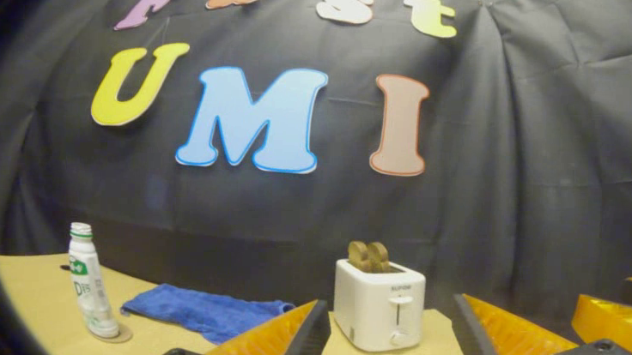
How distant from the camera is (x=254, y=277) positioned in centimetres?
62.0

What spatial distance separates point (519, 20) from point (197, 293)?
1.366 m

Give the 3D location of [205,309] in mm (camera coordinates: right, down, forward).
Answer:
(-246, 298, 474)

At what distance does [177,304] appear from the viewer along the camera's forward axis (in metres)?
0.461

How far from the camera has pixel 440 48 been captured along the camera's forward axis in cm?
79.3

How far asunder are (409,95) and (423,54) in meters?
0.215

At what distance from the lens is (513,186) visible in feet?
1.904

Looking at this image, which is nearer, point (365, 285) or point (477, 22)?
point (365, 285)

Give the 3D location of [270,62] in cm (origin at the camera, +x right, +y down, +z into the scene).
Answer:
(-15.3, -38.1, 74.2)

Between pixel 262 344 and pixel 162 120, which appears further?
pixel 162 120

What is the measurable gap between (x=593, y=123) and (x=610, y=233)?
12.63 inches

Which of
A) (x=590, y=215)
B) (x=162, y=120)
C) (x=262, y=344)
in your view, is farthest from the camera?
(x=162, y=120)

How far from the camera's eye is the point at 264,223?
647 millimetres

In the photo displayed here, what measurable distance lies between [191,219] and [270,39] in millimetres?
635

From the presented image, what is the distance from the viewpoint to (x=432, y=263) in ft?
2.188

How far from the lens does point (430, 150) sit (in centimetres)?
72.8

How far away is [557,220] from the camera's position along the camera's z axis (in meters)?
0.433

